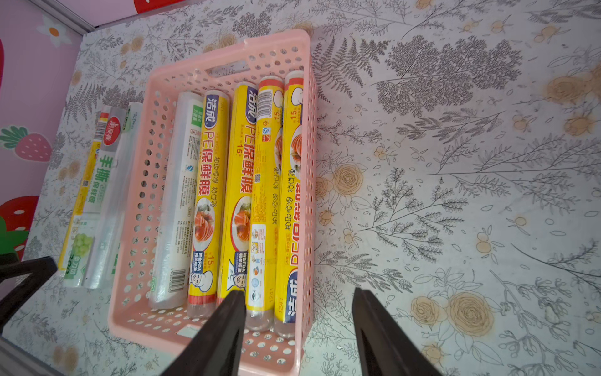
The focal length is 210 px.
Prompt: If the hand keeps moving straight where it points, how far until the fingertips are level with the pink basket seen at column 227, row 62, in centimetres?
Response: 25.8 cm

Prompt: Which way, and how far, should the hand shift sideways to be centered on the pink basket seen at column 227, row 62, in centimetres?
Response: Left: 9.5 cm

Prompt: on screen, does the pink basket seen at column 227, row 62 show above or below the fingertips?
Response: Above

